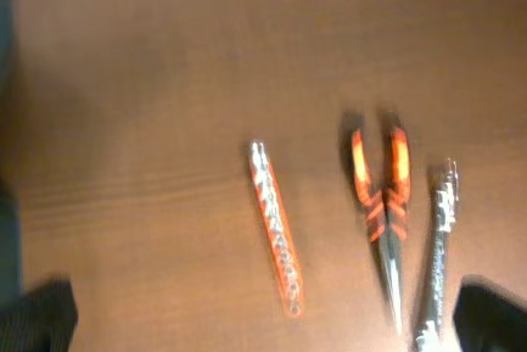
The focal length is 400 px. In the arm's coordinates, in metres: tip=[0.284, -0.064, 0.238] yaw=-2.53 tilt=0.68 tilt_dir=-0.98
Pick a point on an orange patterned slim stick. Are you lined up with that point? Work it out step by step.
Orange patterned slim stick: pixel (276, 229)
Going straight down, the gripper lands at: (260, 267)
Gap right in the picture ≈ 0.013 m
Gap up in the picture ≈ 0.032 m
Picture right, in the arm's axes = (cos(yaw), sin(yaw)) = (cos(-2.53), sin(-2.53)) = (-0.819, -0.574)
Picture up, in the arm's axes = (-sin(yaw), cos(yaw)) = (0.574, -0.819)
Move = gap right × picture right + gap up × picture up = 0.013 × (-0.819, -0.574) + 0.032 × (0.574, -0.819) = (0.008, -0.034) m
Goal = tip + move = (0.284, -0.064) + (0.008, -0.034) = (0.292, -0.098) m
Distance to move = √(0.008² + (-0.034)²) = 0.035 m
Lined up (within 0.02 m)? 0.035 ≥ 0.02, so no
